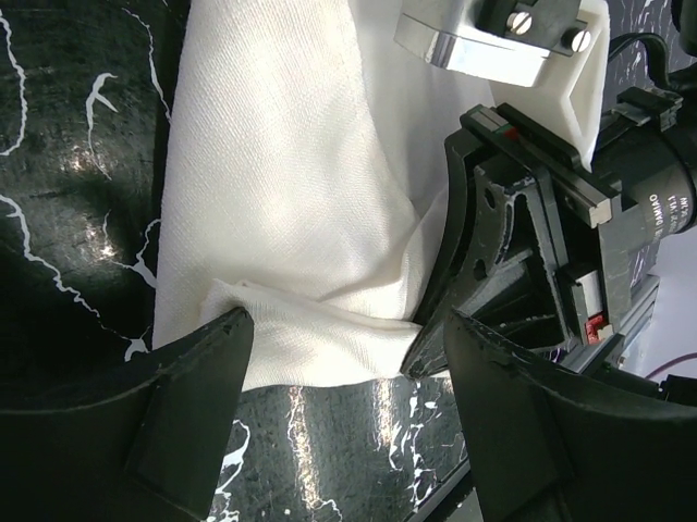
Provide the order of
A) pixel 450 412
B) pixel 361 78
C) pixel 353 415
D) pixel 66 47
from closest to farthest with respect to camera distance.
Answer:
pixel 66 47
pixel 361 78
pixel 353 415
pixel 450 412

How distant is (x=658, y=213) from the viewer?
15.8 cm

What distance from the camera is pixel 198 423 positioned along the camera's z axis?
0.10 meters

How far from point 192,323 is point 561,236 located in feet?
0.44

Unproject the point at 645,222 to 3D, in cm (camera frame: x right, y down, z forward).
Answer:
(11.2, -1.6, 15.9)

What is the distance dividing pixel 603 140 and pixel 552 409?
134 millimetres

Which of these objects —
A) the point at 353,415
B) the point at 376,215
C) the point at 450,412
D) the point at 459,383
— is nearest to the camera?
the point at 459,383

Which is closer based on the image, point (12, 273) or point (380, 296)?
point (12, 273)

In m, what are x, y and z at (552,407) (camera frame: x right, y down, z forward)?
(0.035, 0.024, 0.072)

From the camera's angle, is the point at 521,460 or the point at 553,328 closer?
the point at 521,460

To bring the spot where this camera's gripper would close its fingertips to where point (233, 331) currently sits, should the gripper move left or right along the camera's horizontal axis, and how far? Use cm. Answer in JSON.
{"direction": "left", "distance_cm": 3.4}

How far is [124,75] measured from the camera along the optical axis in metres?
0.11

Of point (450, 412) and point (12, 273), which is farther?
point (450, 412)

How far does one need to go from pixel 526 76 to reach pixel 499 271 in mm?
72

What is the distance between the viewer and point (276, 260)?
6.05 inches

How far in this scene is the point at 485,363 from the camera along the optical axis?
0.342 ft

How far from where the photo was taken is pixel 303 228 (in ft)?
0.52

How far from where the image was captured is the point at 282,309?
15.3 cm

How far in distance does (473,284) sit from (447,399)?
0.14 meters

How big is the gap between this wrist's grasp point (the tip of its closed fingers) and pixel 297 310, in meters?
0.02

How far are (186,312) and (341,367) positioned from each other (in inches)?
2.72

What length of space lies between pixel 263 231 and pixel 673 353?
857 millimetres

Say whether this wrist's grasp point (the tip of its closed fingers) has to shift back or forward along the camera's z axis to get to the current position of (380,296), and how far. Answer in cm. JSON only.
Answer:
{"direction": "forward", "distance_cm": 3.7}

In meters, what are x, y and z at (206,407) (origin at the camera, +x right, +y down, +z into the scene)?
(-0.037, 0.037, 0.109)

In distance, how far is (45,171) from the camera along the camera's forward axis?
0.349 feet

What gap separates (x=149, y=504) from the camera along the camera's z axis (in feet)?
0.26

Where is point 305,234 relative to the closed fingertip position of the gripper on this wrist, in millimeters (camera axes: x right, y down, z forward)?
(-15, -31, 11)
